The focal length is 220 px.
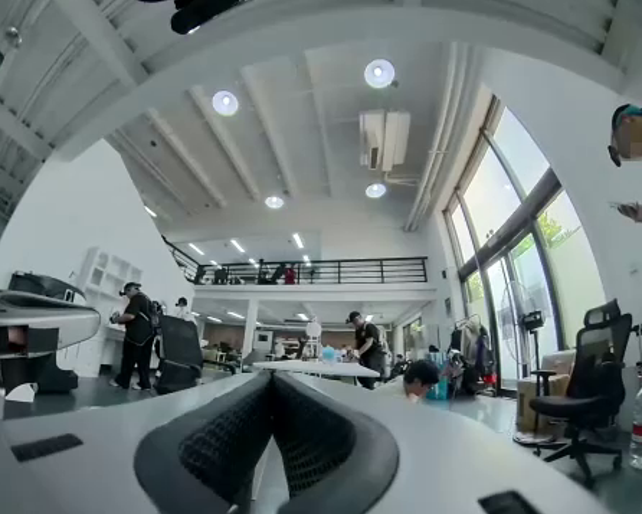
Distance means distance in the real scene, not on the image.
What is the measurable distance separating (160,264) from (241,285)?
2604 millimetres

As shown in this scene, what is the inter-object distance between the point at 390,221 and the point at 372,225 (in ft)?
1.834

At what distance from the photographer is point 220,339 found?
624.1cm

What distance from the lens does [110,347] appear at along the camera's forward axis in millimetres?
2087

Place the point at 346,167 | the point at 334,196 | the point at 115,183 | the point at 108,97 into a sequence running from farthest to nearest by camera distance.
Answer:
the point at 334,196 → the point at 346,167 → the point at 115,183 → the point at 108,97

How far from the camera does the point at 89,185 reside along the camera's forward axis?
1.949 meters

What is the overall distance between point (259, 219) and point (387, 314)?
4.903 m

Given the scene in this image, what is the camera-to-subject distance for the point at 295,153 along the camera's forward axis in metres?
5.298

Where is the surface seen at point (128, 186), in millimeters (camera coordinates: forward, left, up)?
(2736, 3203, 1287)

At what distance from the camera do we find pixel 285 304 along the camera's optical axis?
601.1 centimetres

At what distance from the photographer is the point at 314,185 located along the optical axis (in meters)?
6.213

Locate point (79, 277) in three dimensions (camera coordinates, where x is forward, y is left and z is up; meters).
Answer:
(1.839, 3.233, -0.231)

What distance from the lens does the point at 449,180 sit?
14.286 ft

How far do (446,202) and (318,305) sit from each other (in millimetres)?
4161

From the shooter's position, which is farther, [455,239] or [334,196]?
[334,196]

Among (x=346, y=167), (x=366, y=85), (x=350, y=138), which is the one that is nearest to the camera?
(x=366, y=85)

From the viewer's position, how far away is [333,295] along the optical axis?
5.505 metres

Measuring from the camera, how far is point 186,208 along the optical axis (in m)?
6.390

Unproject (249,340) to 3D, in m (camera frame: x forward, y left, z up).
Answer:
(5.347, 1.866, -2.259)

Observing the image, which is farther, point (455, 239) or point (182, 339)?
point (455, 239)

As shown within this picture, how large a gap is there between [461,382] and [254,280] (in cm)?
588.6

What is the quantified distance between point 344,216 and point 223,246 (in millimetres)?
3974

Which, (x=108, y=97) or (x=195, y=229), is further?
(x=195, y=229)
